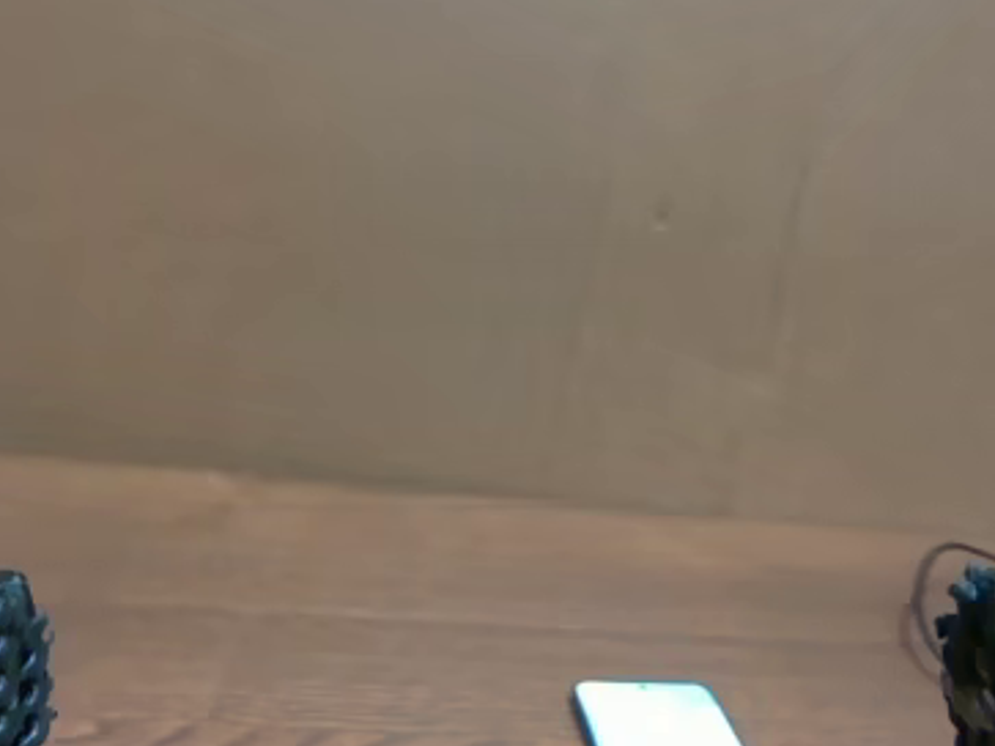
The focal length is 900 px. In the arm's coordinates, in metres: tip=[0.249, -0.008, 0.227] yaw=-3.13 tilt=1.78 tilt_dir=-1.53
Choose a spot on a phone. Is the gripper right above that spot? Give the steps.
Phone: pixel (664, 741)
Spot straight below the gripper: below the image
Gap right in the image ≈ 0.132 m
Gap up in the image ≈ 0.276 m
Image right, in the arm's axes = (cos(yaw), sin(yaw)) = (cos(-3.13), sin(-3.13)) = (-1.000, -0.012)
Image up, in the arm's axes = (-sin(yaw), cos(yaw)) = (0.012, -1.000)
Move = gap right · image right + gap up · image up = 0.132 · (-1.000, -0.012) + 0.276 · (0.012, -1.000) = (-0.129, -0.278) m
Target = tip + move = (0.249, -0.008) + (-0.129, -0.278) = (0.120, -0.286) m
Distance to move = √((-0.129)² + (-0.278)²) = 0.306 m
Lined up (within 0.02 m)? 0.306 ≥ 0.02, so no
